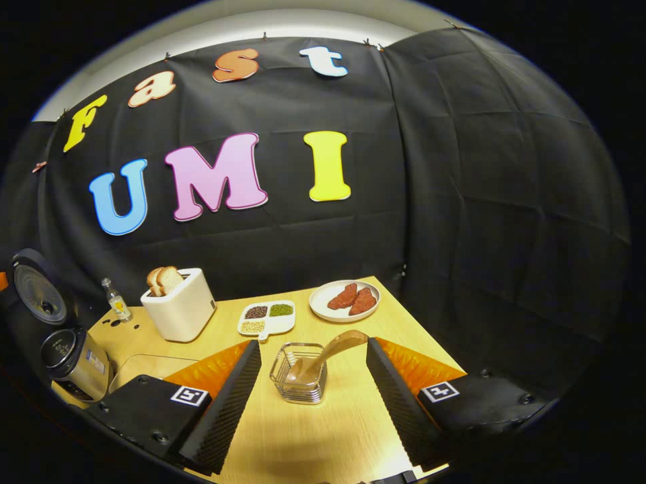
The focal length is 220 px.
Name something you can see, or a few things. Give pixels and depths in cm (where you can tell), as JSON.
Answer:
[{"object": "small bottle", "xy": [116, 300]}, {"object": "wooden table", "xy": [309, 437]}, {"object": "white toaster", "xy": [179, 306], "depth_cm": 42.4}, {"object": "wooden spoon", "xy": [342, 339], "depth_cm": 21.9}, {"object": "cooker", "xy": [74, 366]}, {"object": "wire chopstick holder", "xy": [289, 390]}]

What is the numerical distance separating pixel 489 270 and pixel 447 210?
1.014 feet

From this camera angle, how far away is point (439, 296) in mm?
798

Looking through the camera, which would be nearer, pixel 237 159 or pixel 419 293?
pixel 237 159

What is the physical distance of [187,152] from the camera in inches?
23.60

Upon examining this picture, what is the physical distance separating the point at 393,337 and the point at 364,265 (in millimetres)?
519

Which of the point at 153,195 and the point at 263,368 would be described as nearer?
the point at 263,368

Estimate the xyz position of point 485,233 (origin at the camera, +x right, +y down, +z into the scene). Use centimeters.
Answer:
(57.4, -3.8, 60.1)

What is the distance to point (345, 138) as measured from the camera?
0.777 metres

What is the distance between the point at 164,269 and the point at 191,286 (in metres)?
0.094

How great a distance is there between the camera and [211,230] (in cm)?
69.4

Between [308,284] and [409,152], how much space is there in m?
0.798

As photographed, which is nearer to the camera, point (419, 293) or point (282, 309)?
point (282, 309)

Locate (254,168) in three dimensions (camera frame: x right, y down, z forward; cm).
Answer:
(-23.8, -29.8, 69.8)

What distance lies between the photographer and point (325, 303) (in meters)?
0.592

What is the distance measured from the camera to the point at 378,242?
0.910 m

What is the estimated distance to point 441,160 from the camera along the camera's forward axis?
0.720 meters

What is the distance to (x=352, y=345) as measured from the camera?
8.52 inches
